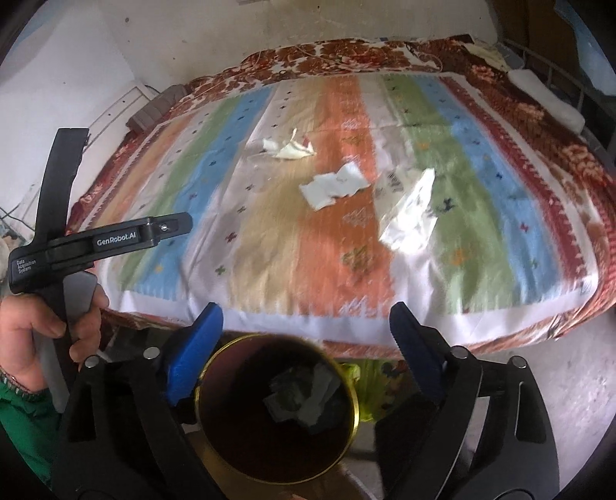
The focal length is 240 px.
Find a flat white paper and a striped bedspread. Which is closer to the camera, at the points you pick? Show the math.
Flat white paper: at (333, 187), depth: about 37.0 cm
Striped bedspread: at (270, 250), depth: about 33.0 cm
Comparison: 33.0 < 37.0
Closer: striped bedspread
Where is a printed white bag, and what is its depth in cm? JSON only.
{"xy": [410, 215], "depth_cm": 27.3}
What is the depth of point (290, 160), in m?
0.45
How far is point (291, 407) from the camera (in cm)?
41.0
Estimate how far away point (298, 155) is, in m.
0.43
